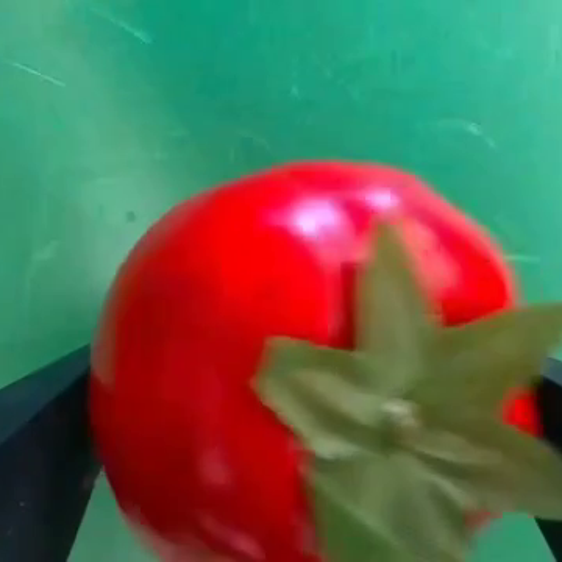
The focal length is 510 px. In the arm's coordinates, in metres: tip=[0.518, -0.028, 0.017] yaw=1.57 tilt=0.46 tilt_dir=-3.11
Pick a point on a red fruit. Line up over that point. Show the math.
Red fruit: at (236, 275)
Where the gripper would land: (312, 368)
Gap right in the picture ~ -0.014 m
Gap up in the picture ~ 0.015 m
Picture right, in the arm's axes = (cos(yaw), sin(yaw)) = (cos(1.57), sin(1.57)) = (0.001, 1.000)
Picture up, in the arm's axes = (-sin(yaw), cos(yaw)) = (-1.000, 0.001)
Move = gap right * picture right + gap up * picture up = -0.014 * (0.001, 1.000) + 0.015 * (-1.000, 0.001) = (-0.015, -0.014) m
Target = tip + move = (0.518, -0.028) + (-0.015, -0.014) = (0.503, -0.042) m
Distance to move = sqrt((-0.015)**2 + (-0.014)**2) = 0.021 m
Lined up already (within 0.02 m)? 0.021 >= 0.02, so no
